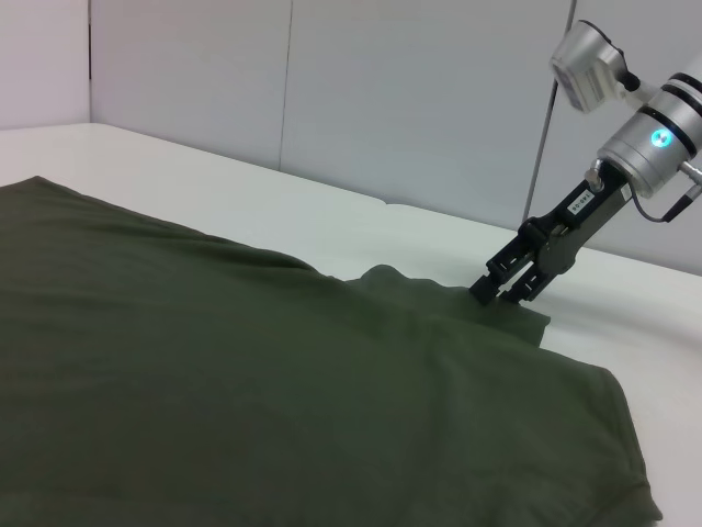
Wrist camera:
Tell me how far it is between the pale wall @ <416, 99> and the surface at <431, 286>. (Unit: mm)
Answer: Looks like 344 mm.
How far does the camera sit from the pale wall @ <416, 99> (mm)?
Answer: That's 889 mm.
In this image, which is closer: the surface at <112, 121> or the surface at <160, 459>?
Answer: the surface at <160, 459>
